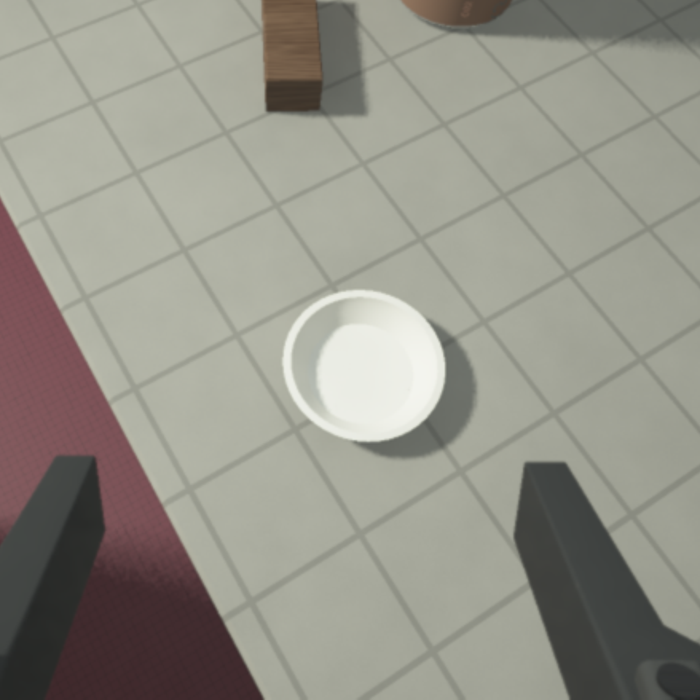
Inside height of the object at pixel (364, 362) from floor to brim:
0.01 metres
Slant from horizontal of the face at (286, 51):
0 degrees
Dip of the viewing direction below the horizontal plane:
66 degrees
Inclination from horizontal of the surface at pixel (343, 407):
1 degree
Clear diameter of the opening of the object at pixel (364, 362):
0.06 metres
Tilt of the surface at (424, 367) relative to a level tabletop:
54 degrees
